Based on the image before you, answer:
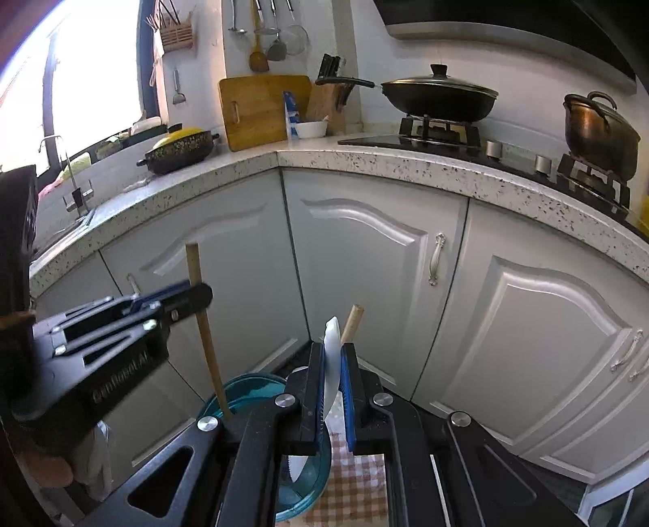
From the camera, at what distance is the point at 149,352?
0.08m

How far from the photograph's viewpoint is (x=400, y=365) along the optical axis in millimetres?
672

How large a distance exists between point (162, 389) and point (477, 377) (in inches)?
31.54

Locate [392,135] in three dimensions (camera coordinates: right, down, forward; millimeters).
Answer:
(191, -445, 615)

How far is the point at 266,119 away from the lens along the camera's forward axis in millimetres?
717

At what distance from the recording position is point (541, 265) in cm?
28.0

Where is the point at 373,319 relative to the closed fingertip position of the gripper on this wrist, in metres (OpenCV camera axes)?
(0.119, 0.047, 0.517)

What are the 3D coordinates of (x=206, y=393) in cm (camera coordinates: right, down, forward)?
(-37.6, 32.7, 66.5)

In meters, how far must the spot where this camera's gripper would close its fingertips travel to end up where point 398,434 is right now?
0.07

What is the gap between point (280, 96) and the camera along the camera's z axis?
2.310 ft

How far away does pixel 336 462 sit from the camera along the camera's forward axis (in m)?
0.24

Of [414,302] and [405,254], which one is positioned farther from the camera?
[414,302]

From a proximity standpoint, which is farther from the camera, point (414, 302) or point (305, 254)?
point (305, 254)

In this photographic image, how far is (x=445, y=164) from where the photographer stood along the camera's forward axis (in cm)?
30.1

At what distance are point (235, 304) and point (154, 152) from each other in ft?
1.85

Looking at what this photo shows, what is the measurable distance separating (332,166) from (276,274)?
14.69 inches

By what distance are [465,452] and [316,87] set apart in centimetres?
99.7

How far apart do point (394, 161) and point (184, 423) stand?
0.90 metres

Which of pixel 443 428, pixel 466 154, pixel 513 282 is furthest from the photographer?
pixel 466 154

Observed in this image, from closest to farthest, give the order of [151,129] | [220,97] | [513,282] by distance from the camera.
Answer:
[513,282] → [220,97] → [151,129]

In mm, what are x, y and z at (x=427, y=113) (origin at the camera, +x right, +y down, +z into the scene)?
(239, -418, 456)

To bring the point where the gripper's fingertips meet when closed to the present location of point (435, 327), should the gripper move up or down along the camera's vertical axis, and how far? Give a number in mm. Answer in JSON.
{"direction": "down", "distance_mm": 51}

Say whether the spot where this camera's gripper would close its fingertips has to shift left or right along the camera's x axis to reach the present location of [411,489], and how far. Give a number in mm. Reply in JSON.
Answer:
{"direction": "right", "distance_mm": 18}

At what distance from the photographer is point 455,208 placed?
1.133 feet

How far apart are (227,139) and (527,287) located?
89.6 centimetres

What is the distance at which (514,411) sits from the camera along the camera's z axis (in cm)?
43.5
